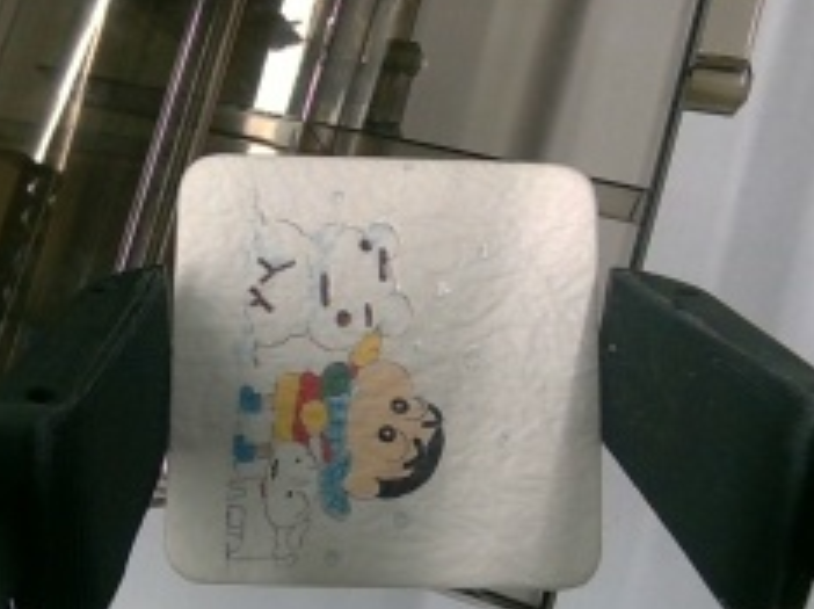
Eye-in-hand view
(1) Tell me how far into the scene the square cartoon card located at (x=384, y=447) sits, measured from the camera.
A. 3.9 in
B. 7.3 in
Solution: A
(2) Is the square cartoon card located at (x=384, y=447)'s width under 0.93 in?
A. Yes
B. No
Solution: B
